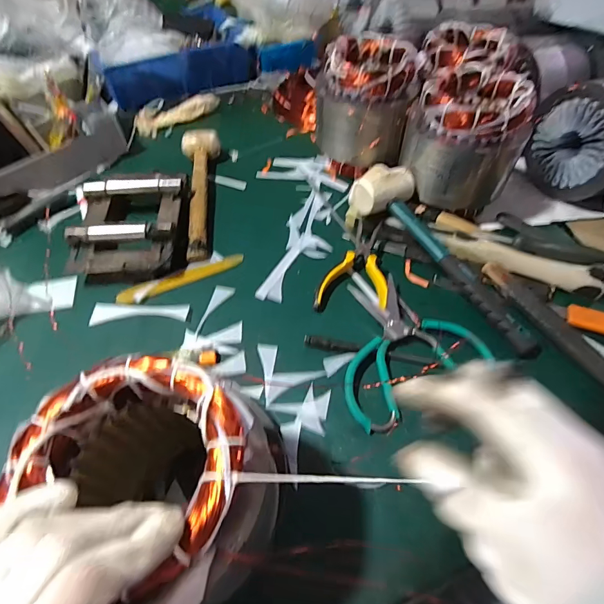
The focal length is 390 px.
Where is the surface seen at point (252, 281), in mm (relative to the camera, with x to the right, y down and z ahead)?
(-65, -28, 514)

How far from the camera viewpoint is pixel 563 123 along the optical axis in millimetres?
569

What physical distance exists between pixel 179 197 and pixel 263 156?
186mm

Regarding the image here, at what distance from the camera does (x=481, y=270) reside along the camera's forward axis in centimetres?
49.2

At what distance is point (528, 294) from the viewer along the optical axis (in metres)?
0.463

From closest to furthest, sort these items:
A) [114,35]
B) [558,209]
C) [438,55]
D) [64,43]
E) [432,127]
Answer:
[432,127], [438,55], [558,209], [114,35], [64,43]

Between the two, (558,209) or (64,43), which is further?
(64,43)

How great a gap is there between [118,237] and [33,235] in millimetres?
161

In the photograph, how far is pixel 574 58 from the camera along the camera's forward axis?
0.604 meters

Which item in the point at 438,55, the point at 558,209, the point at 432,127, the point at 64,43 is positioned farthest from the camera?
the point at 64,43

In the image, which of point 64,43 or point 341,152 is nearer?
point 341,152

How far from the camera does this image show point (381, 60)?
1.927 feet

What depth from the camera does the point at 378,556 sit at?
1.071 ft

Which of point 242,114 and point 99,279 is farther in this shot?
point 242,114

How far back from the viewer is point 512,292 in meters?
0.461

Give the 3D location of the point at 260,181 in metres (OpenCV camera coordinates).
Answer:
(-0.069, -0.200, 0.647)

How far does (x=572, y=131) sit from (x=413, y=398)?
1.855ft

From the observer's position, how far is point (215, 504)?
8.00 inches

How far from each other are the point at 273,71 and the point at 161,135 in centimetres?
27.4

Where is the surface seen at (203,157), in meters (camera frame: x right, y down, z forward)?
(-0.162, -0.237, 0.640)

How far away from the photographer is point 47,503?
193 mm

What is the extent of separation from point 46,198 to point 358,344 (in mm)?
522

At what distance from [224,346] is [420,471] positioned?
12.02 inches
